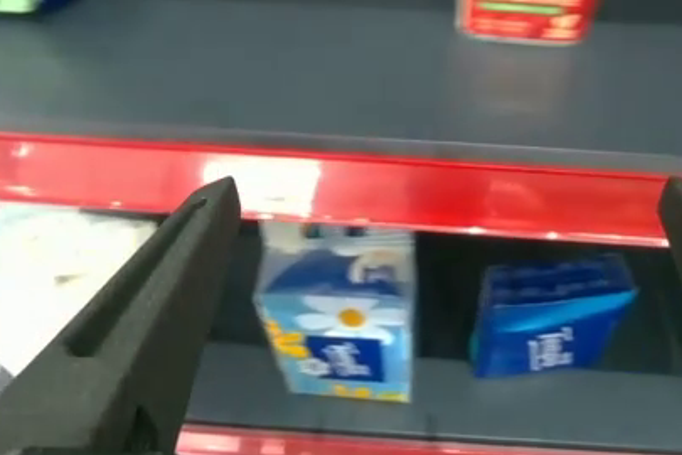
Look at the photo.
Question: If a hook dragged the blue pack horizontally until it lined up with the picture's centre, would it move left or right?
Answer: left

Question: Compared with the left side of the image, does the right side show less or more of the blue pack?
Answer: more

